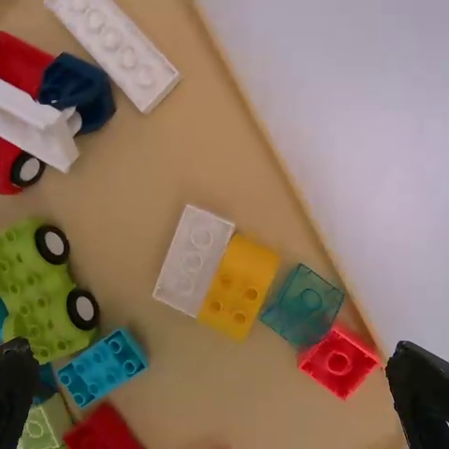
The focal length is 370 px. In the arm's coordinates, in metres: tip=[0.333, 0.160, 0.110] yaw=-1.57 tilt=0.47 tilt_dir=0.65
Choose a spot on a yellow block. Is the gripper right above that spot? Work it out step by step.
Yellow block: pixel (240, 285)
Spot straight below the gripper: (272, 271)
Offset right in the picture ~ -0.018 m
Offset up in the picture ~ -0.009 m
Picture right, in the arm's axes = (cos(yaw), sin(yaw)) = (cos(-1.57), sin(-1.57)) = (0.001, -1.000)
Picture up, in the arm's axes = (-sin(yaw), cos(yaw)) = (1.000, 0.001)
Move = offset right * picture right + offset up * picture up = -0.018 * (0.001, -1.000) + (-0.009) * (1.000, 0.001) = (-0.009, 0.018) m
New position = tip + move = (0.333, 0.160) + (-0.009, 0.018) = (0.324, 0.178) m
Distance to move = sqrt((-0.009)**2 + 0.018**2) = 0.02012 m
Lined up (within 0.02 m)? 0.02012 >= 0.02, so no
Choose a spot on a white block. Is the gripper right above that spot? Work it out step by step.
White block: pixel (194, 259)
Spot straight below the gripper: (272, 271)
Offset right in the picture ~ -0.049 m
Offset up in the picture ~ 0.004 m
Picture right, in the arm's axes = (cos(yaw), sin(yaw)) = (cos(-1.57), sin(-1.57)) = (0.001, -1.000)
Picture up, in the arm's axes = (-sin(yaw), cos(yaw)) = (1.000, 0.001)
Move = offset right * picture right + offset up * picture up = -0.049 * (0.001, -1.000) + 0.004 * (1.000, 0.001) = (0.004, 0.049) m
New position = tip + move = (0.333, 0.160) + (0.004, 0.049) = (0.337, 0.209) m
Distance to move = sqrt(0.004**2 + 0.049**2) = 0.049 m
Lined up (within 0.02 m)? 0.049 >= 0.02, so no
